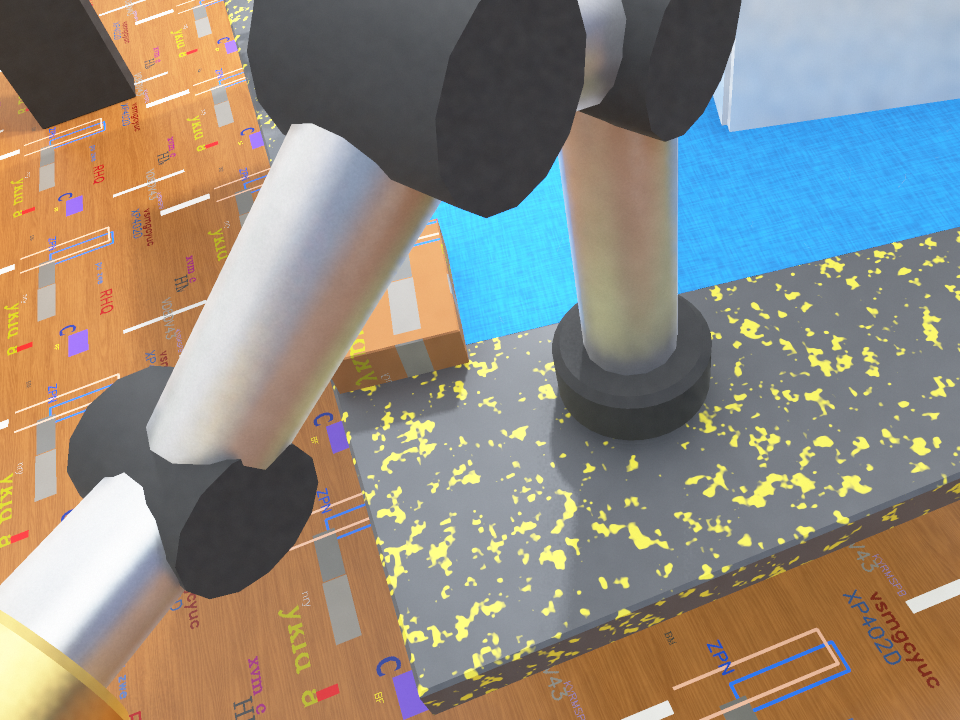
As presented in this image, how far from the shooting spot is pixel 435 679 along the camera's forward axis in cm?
35.3

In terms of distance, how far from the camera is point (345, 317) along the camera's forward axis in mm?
234

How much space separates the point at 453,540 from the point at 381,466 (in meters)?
0.06

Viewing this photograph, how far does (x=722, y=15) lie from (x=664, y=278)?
108mm

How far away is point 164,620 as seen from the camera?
3.509 ft

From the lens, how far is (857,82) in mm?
496

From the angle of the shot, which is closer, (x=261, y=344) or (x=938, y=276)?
(x=261, y=344)

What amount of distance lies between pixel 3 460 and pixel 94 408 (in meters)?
1.17

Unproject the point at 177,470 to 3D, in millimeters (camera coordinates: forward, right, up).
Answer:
(259, -93, -34)

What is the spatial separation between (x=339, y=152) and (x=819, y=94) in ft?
1.30

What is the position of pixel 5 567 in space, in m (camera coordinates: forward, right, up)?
(1.161, -0.651, -0.285)

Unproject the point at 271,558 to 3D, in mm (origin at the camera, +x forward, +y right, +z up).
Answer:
(293, -72, -69)

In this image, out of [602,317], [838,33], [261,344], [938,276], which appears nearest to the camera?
[261,344]

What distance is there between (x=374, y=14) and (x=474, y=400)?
0.27 m

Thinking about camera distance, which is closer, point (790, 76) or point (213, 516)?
point (213, 516)

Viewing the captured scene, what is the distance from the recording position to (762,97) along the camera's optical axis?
19.86 inches

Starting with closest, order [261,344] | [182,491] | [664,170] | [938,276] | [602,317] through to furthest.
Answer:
[261,344] < [182,491] < [664,170] < [602,317] < [938,276]

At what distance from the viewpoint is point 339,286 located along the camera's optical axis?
22.4 cm

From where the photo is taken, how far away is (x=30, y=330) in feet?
4.74

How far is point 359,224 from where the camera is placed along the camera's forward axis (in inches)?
8.37

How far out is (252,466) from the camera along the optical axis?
0.869 ft
